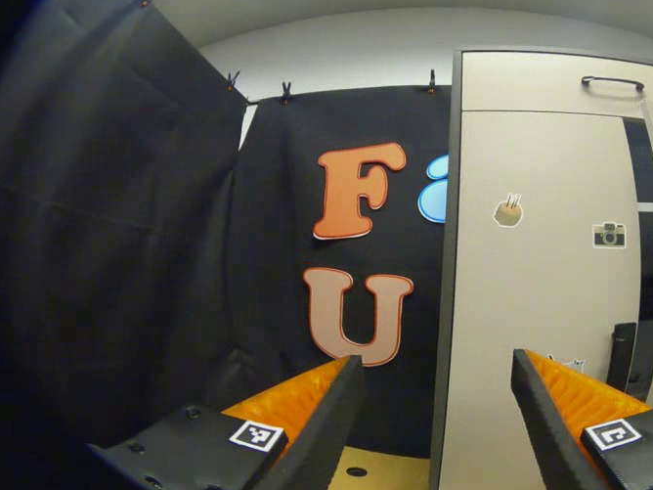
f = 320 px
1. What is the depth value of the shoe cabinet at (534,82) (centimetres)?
33.7 cm
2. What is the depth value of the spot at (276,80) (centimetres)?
180.6 cm
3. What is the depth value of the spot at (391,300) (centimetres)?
82.9 cm
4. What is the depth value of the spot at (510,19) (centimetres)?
118.6 cm
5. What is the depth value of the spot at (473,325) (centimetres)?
34.7 cm
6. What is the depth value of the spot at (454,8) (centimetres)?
136.3 cm
